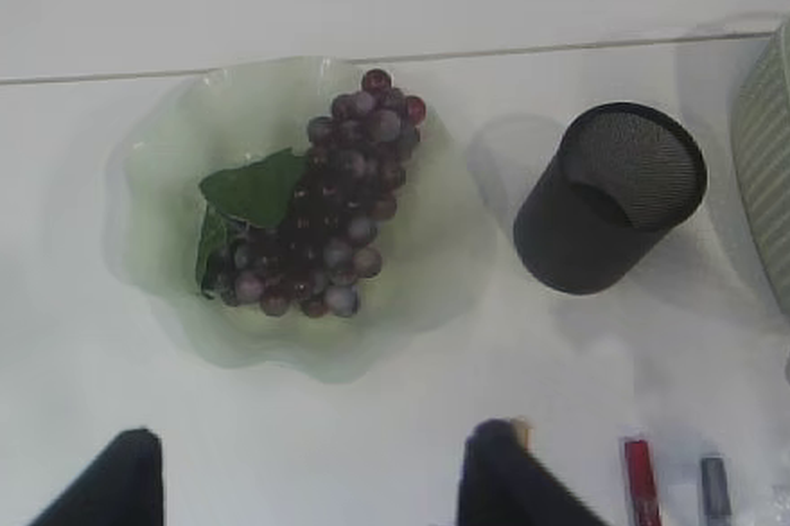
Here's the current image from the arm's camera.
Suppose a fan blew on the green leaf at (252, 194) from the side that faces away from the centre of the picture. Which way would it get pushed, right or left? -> Right
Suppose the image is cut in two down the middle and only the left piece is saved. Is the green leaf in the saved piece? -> Yes
